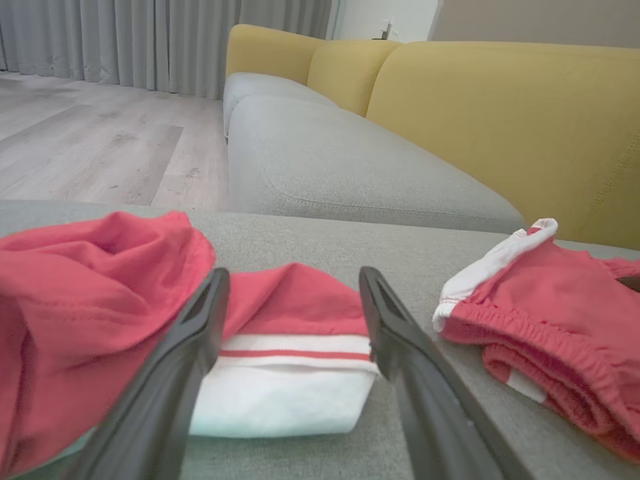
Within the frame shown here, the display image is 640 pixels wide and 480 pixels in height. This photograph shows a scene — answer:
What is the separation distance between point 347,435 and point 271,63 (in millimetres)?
2776

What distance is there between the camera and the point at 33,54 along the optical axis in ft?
8.686

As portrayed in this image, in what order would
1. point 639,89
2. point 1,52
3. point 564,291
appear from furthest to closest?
point 1,52, point 639,89, point 564,291

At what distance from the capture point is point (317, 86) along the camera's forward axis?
2.287 meters

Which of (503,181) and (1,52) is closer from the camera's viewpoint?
(503,181)

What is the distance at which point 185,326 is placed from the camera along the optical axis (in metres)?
0.078

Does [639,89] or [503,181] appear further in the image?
[503,181]

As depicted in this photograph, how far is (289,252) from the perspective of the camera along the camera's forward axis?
0.275m

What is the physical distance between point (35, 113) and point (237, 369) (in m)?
2.395

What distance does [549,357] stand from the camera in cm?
17.4

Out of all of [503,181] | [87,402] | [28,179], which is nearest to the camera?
[87,402]

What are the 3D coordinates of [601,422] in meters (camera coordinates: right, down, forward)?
(0.139, 0.090, 0.160)

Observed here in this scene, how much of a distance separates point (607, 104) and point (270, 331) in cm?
78.5

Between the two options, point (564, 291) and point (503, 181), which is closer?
point (564, 291)

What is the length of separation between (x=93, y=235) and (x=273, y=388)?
4.43 inches

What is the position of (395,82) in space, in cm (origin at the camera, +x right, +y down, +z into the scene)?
(30.4, -63.6, 135.9)

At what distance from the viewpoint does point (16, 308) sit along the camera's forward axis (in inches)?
3.87

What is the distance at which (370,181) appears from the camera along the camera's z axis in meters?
0.604

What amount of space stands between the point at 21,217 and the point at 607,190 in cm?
88.2

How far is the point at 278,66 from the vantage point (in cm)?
250.7

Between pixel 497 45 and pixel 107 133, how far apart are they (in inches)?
69.97

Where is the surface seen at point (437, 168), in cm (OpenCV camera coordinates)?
(27.4, -16.7, 79.1)

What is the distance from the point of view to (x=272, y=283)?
17.4 cm
